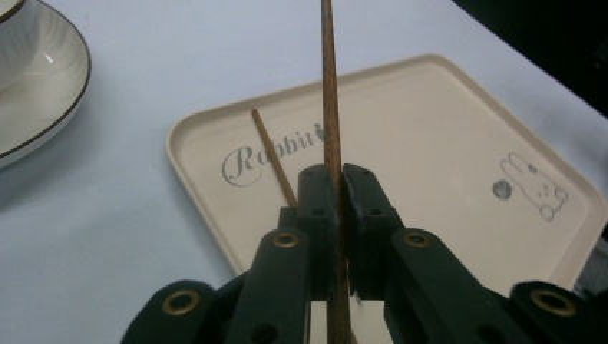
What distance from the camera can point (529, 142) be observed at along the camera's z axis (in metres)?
0.372

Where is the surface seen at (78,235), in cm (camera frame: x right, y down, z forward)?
(-12.6, 3.6, 17.3)

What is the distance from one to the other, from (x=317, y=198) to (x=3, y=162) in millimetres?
179

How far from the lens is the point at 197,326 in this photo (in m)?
0.049

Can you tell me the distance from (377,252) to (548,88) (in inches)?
22.90

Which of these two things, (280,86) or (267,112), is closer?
(267,112)

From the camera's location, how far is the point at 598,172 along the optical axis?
391 millimetres

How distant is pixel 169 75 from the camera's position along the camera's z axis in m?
0.261

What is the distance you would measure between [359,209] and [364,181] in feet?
0.052

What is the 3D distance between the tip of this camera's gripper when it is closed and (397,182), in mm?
172

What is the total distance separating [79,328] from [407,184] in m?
0.244

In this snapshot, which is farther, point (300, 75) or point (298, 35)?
point (298, 35)

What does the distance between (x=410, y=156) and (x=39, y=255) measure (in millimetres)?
280

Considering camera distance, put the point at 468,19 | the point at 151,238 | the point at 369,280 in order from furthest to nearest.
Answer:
the point at 468,19
the point at 151,238
the point at 369,280

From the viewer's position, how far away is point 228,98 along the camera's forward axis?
0.268 meters

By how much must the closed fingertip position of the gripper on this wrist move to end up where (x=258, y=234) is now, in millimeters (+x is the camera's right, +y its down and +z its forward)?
(-39, 33, 91)

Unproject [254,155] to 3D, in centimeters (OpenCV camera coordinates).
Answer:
(-3.8, -1.3, 23.9)

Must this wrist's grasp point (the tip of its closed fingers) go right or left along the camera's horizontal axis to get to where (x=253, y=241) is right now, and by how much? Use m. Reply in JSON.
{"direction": "left", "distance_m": 0.042}

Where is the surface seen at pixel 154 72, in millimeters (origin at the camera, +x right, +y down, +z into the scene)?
(-125, -83, 257)

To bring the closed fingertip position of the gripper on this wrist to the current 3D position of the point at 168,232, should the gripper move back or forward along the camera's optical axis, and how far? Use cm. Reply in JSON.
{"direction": "forward", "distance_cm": 7.6}

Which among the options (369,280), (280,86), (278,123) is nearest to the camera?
(369,280)

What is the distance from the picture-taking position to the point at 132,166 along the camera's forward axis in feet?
0.674

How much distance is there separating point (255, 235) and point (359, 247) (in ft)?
0.451

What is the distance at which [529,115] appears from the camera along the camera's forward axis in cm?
42.0

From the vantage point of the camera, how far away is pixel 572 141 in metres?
0.418

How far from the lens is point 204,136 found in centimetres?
23.4

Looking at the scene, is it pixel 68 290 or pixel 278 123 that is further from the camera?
pixel 278 123
